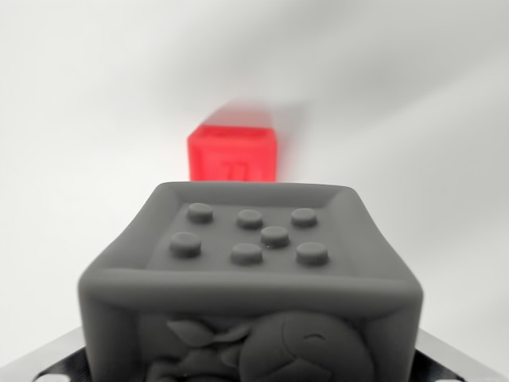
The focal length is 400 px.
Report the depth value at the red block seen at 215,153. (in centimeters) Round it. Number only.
24
